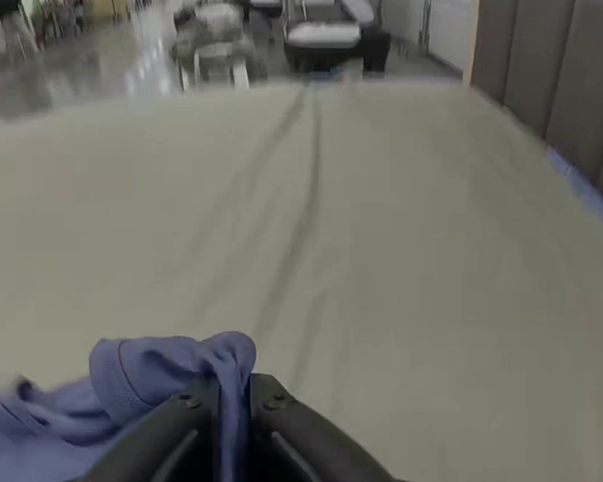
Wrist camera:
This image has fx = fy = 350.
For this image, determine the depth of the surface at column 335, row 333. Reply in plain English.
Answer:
That's 0.307 m.
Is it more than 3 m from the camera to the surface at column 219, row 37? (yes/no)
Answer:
no
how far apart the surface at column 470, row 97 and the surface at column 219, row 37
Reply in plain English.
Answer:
Best guess: 0.921 m.
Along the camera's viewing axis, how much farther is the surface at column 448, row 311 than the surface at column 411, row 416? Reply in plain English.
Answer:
0.073 m, approximately.
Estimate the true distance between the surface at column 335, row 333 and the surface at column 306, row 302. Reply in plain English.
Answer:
They're about 0.042 m apart.
